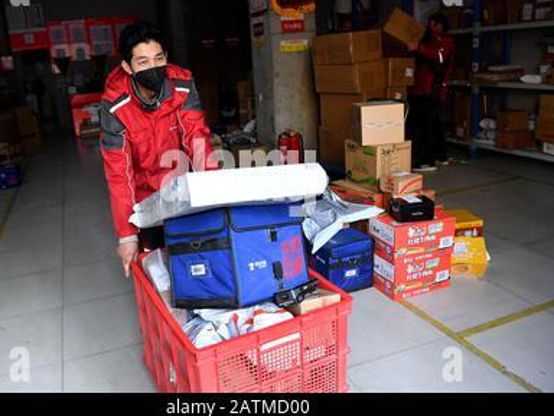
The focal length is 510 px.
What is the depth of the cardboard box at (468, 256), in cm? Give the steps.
Opposite edges: (471, 236), (471, 275)
Actual size ≈ 23.6 cm
Apparent size = 275 − 236 = 39 px
Depth = focal length × actual size / apparent size = 510 × 23.6 / 39 = 308.6 cm
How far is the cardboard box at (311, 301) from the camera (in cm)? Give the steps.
Opposite edges: (288, 309), (338, 293)
Actual size ≈ 17.1 cm
Apparent size = √((338 − 288)² + (309 − 293)²) = 52 px
Depth = focal length × actual size / apparent size = 510 × 17.1 / 52 = 167.7 cm
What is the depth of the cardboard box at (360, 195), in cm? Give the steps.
Opposite edges: (329, 185), (384, 203)
Actual size ≈ 39.9 cm
Apparent size = √((384 − 329)² + (203 − 185)²) = 58 px
Depth = focal length × actual size / apparent size = 510 × 39.9 / 58 = 350.8 cm
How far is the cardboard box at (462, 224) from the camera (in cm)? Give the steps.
Opposite edges: (445, 210), (482, 234)
Actual size ≈ 27.7 cm
Apparent size = √((482 − 445)² + (234 − 210)²) = 44 px
Depth = focal length × actual size / apparent size = 510 × 27.7 / 44 = 321.1 cm
